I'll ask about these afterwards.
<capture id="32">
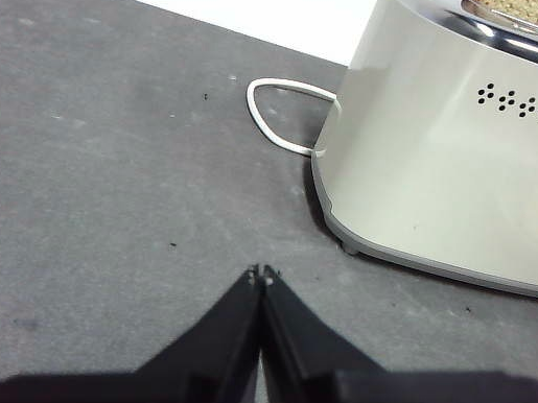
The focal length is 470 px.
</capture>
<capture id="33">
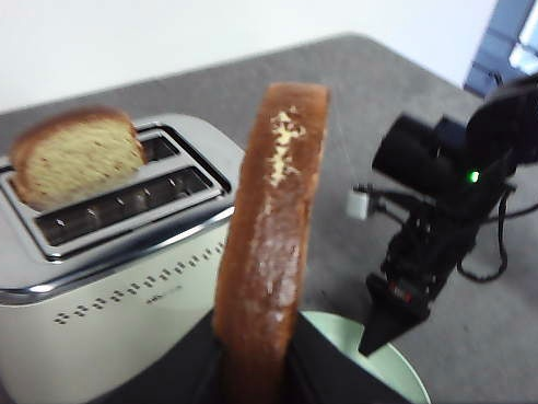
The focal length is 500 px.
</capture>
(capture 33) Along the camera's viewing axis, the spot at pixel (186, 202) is 40.1 centimeters out.
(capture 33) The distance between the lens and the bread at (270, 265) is 9.5 centimeters.
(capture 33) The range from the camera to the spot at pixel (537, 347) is 57.8 centimeters.
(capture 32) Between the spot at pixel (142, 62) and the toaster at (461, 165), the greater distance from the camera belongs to the spot at pixel (142, 62).
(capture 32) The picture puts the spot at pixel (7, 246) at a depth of 26.9 centimeters.
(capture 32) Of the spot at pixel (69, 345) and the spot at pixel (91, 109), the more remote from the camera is the spot at pixel (91, 109).
